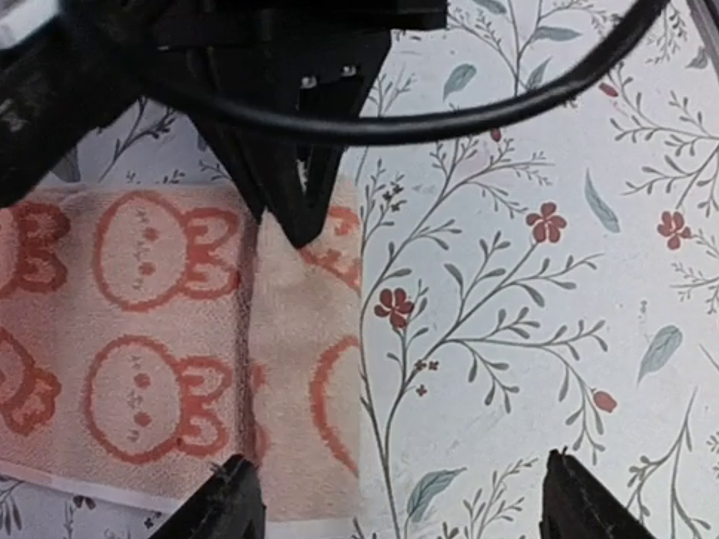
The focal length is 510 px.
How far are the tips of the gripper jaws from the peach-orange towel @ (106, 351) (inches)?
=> 5.5 inches
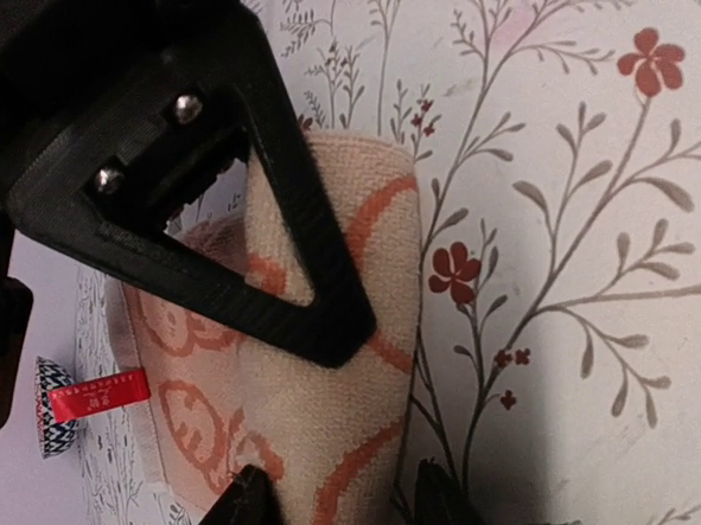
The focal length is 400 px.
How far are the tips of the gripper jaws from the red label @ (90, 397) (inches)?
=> 5.0 inches
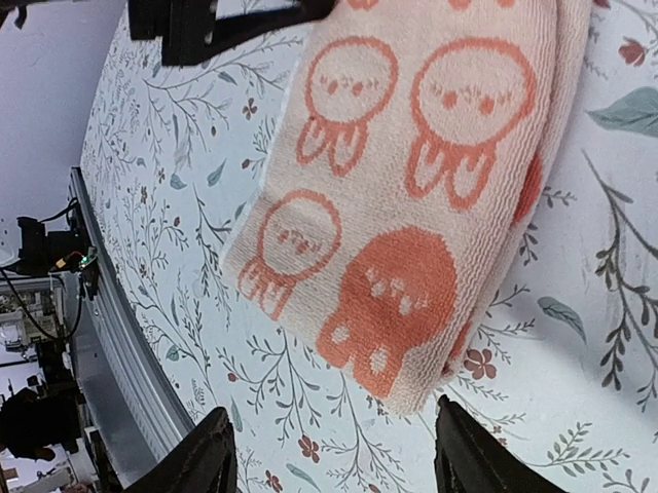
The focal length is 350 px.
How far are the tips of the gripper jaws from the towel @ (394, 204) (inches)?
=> 3.3 inches
